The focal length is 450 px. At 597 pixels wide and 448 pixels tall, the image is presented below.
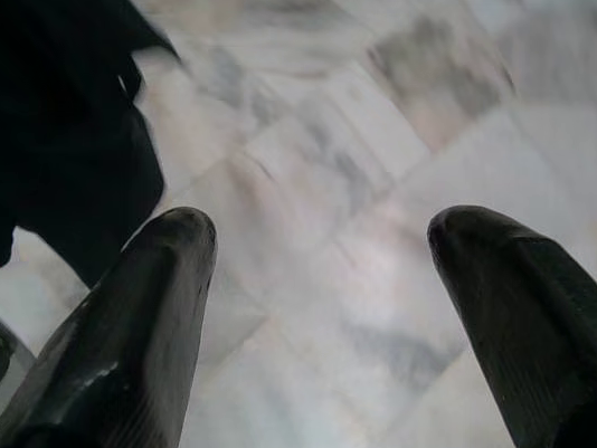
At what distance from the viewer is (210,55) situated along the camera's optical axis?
104.0 cm

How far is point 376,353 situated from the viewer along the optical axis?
0.768m

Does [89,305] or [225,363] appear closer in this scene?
[89,305]

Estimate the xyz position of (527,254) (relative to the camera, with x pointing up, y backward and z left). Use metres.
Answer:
(-0.005, -0.069, -0.036)

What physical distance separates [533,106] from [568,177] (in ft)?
0.581

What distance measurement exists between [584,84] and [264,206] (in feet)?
2.481

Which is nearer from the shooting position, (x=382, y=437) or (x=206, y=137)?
(x=382, y=437)

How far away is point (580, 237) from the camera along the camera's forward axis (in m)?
0.838

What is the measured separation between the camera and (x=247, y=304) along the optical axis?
81.0 cm

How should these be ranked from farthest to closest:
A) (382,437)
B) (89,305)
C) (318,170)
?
(318,170), (382,437), (89,305)

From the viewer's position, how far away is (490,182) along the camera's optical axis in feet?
2.905

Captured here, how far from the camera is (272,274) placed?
2.731ft

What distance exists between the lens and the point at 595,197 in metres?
0.865

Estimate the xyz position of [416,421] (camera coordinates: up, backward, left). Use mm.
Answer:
(-318, -722, -190)

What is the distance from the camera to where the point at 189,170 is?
91.4cm

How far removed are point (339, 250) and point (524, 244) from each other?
0.778 m

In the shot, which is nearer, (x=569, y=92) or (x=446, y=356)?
(x=446, y=356)

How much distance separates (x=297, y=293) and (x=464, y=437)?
0.358 meters

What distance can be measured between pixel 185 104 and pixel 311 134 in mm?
282

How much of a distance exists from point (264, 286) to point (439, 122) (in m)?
0.506

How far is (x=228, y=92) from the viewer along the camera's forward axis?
995 mm

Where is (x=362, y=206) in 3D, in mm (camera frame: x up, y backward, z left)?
(35, -881, -126)

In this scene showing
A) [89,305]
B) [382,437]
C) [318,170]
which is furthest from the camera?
[318,170]
